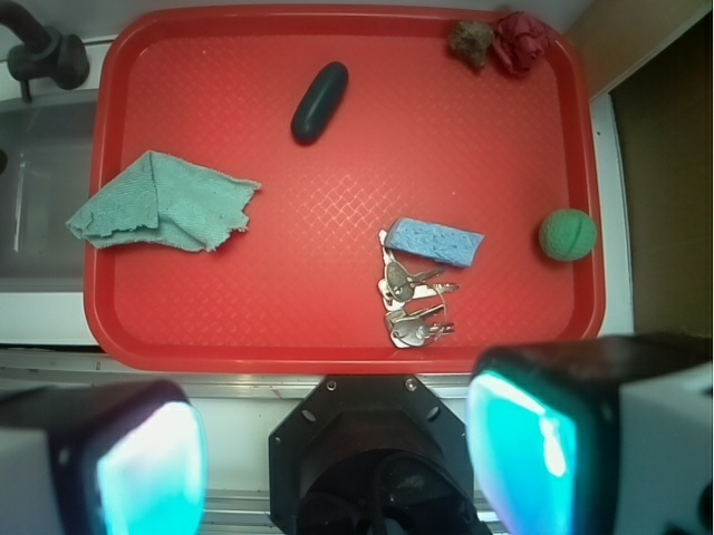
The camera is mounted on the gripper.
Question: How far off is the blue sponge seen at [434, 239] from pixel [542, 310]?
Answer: 10.5 cm

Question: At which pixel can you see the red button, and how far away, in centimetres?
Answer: I don't see any red button in this image.

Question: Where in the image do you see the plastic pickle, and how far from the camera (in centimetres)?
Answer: [320, 100], 27.8 cm

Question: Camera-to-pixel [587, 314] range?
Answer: 27.4 cm

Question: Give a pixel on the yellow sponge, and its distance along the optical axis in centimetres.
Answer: I can't spot any yellow sponge.

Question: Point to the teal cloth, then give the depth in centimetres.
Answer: [162, 204], 27.5 cm

